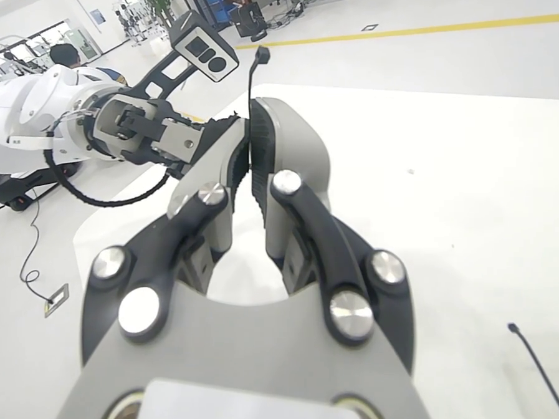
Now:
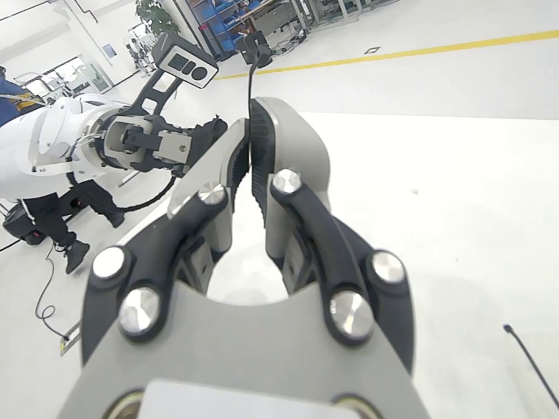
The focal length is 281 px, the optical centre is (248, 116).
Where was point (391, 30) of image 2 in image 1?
[391, 8]
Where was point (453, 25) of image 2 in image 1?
[454, 5]
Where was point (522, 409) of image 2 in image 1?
[519, 412]
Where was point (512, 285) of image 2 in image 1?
[513, 275]
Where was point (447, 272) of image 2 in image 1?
[441, 257]
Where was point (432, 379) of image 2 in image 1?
[419, 373]
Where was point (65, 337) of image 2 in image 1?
[49, 300]
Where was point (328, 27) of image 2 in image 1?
[327, 1]
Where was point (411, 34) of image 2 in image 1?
[411, 13]
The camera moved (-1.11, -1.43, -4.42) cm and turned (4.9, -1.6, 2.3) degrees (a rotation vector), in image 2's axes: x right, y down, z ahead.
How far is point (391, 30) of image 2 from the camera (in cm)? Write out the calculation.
In image 1: (391, 8)
Lens distortion: small
With the camera's turn undone = (391, 8) rotated by (-4.9, 1.6, -2.3) degrees = (393, 28)
Parallax in x = 393 − 391 = 2 px, too small to triangulate
Depth by eye ≈ 272.0 cm
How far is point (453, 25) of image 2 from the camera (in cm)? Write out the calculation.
In image 1: (454, 5)
Lens distortion: small
With the camera's turn undone = (454, 5) rotated by (-4.9, 1.6, -2.3) degrees = (456, 22)
Parallax in x = 456 − 453 = 3 px, too small to triangulate
Depth by eye ≈ 220.2 cm
